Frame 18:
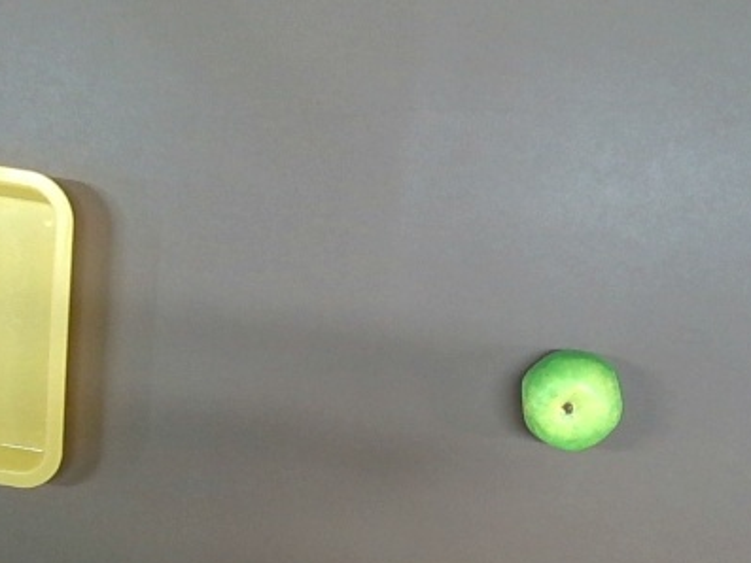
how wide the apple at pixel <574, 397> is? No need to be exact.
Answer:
around 8 centimetres
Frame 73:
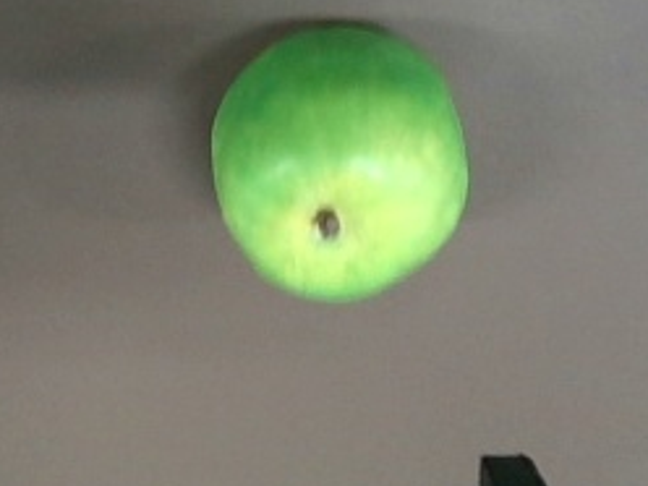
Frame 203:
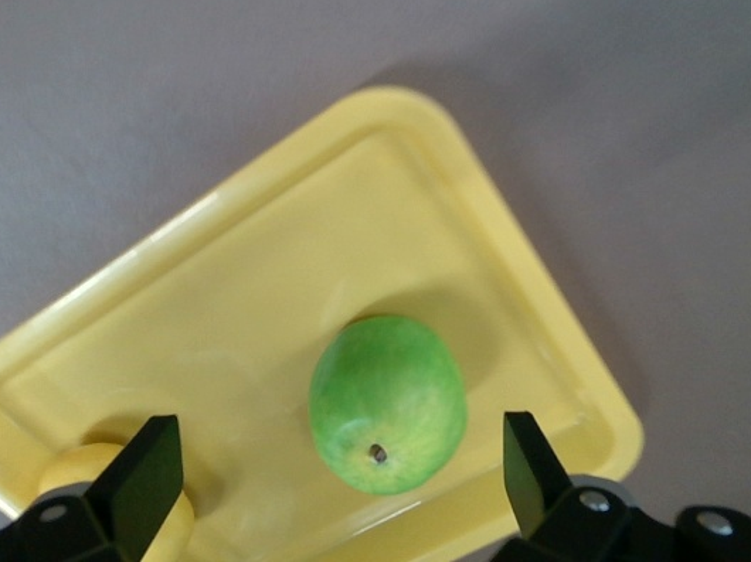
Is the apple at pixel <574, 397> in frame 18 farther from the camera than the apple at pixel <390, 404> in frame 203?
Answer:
yes
